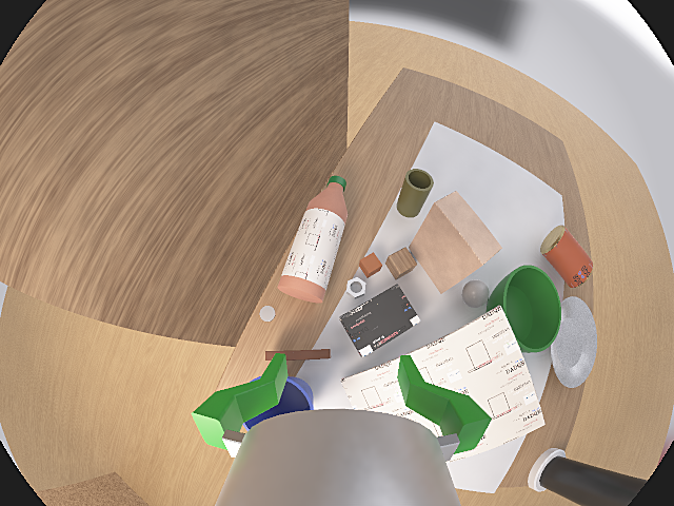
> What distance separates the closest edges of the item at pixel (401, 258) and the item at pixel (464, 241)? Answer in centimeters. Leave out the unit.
1.7
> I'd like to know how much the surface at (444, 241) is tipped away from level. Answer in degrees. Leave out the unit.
90
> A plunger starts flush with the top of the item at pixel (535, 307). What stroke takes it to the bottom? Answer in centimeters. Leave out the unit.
6.0
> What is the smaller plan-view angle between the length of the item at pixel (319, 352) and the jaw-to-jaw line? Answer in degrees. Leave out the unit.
6
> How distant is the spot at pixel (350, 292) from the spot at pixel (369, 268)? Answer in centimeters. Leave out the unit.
4.3
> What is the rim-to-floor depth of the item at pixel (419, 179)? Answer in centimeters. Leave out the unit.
7.2
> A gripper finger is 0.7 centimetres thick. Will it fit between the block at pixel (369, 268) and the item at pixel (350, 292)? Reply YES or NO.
YES.
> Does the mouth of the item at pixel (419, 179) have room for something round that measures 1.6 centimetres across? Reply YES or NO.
YES.
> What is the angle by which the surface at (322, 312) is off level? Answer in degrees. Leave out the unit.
0
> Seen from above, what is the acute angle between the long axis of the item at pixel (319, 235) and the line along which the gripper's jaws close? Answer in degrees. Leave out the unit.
76
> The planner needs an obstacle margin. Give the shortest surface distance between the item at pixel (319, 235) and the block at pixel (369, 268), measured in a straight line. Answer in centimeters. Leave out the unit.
3.4
